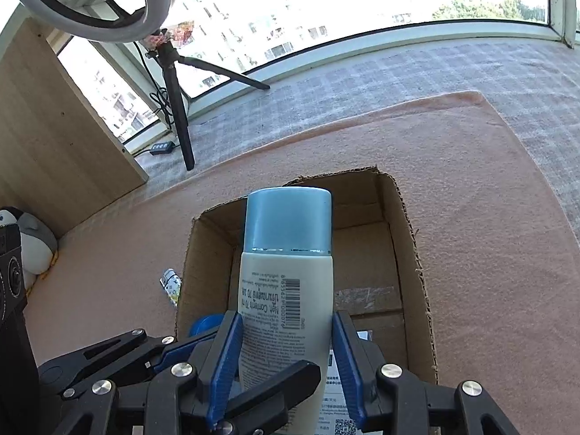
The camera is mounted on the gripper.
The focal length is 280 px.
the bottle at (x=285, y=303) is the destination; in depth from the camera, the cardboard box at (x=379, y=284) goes closer
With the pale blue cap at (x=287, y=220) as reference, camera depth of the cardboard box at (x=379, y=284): farther.
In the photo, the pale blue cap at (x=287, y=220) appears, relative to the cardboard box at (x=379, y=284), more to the left.
